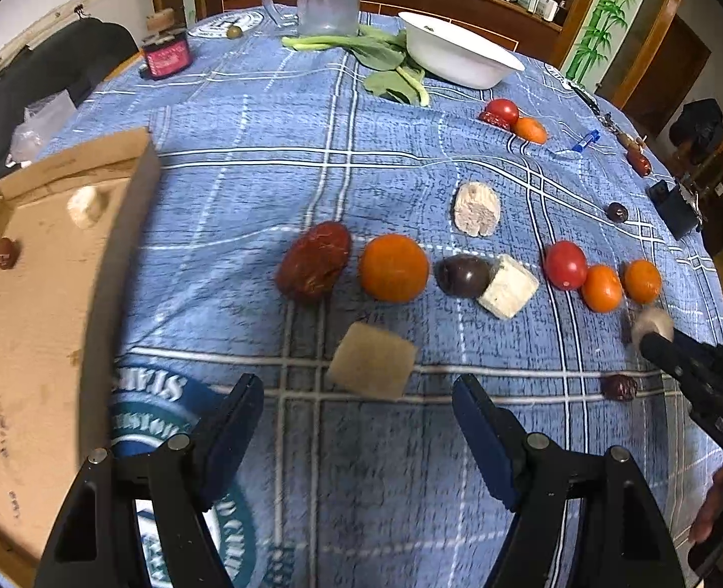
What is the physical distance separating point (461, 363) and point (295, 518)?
0.11m

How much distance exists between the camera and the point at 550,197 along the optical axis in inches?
8.22

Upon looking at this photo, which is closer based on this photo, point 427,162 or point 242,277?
point 242,277

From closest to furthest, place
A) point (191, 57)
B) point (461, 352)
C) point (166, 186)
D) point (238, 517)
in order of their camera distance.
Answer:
point (238, 517) → point (461, 352) → point (166, 186) → point (191, 57)

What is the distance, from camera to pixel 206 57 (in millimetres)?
267

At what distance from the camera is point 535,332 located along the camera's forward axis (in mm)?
156

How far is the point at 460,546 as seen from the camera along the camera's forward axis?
103 mm

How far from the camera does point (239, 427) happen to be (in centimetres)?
8.3

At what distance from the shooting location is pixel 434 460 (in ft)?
0.40

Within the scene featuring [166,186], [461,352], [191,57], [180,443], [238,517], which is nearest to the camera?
[180,443]

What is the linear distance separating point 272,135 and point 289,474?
0.705 feet

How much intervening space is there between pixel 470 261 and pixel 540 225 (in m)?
0.10

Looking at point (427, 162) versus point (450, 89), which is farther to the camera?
point (450, 89)

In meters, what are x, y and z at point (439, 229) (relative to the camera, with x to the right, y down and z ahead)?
(0.046, -0.038, 0.177)

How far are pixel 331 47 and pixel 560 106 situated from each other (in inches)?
12.46

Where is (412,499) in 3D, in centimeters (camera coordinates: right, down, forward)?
(2.3, 9.1, 11.4)

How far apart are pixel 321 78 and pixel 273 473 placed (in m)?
0.31

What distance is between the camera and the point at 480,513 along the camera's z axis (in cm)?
11.1

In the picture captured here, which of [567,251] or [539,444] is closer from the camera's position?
[539,444]

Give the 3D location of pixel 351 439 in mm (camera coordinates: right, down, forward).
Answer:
(-4, 62, 123)

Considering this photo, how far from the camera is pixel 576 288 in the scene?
16.2cm

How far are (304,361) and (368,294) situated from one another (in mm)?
45

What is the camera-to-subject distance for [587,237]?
19.7 cm
